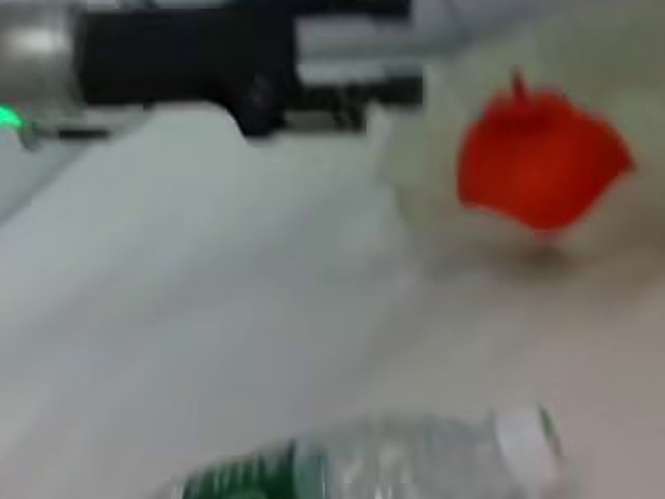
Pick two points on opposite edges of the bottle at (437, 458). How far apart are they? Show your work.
Real span ≈ 13.6 cm
Edge pixels: (231, 458), (562, 458)
Apparent span = 562 − 231 = 331 px
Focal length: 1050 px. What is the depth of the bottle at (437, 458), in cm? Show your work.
Distance = focal length × real span / apparent span = 1050 × 13.6 / 331 = 43.1 cm
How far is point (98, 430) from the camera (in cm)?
63.5
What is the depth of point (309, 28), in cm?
92.3
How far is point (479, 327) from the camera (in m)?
0.526
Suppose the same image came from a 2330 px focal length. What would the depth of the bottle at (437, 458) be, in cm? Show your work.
Distance = focal length × real span / apparent span = 2330 × 13.6 / 331 = 95.7 cm
